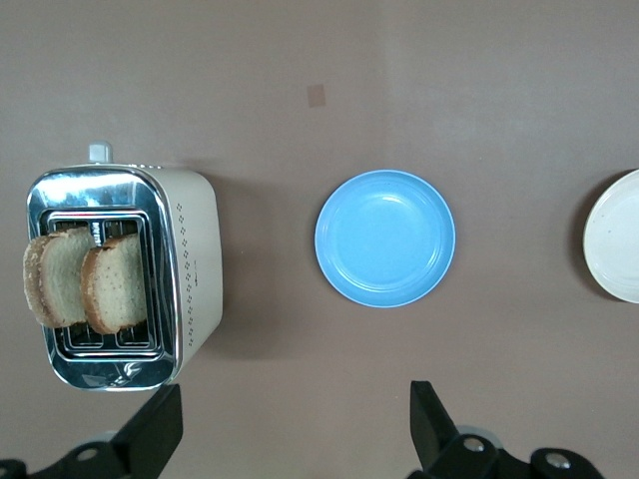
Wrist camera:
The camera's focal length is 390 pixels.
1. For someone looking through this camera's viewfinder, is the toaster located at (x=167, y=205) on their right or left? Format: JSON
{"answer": "left"}
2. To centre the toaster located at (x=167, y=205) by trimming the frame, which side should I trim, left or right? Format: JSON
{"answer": "right"}
